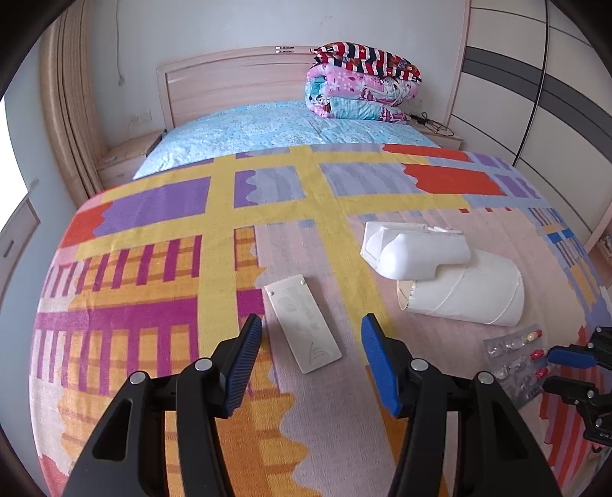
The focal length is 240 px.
The z-distance from the camera to the spot at pixel x=405, y=273 is eleven centimetres.
The camera sees the spot at pixel x=157, y=197 at a depth of nineteen centimetres.
Measured point to point, the spot at pixel x=344, y=340 and the spot at pixel x=157, y=197 are twenty-two centimetres apart.
In this image, the depth of the spot at pixel x=187, y=375 is roughly seven centimetres.
The spot at pixel x=156, y=135 sits one hundred twenty centimetres from the camera.
The distance from the camera to the spot at pixel x=344, y=340 comes out to twelve centimetres.
The spot at pixel x=140, y=158 is at a depth of one hundred three centimetres.
The direct distance between the spot at pixel x=156, y=135 and the spot at pixel x=405, y=273 works out to one hundred eighty-one centimetres.
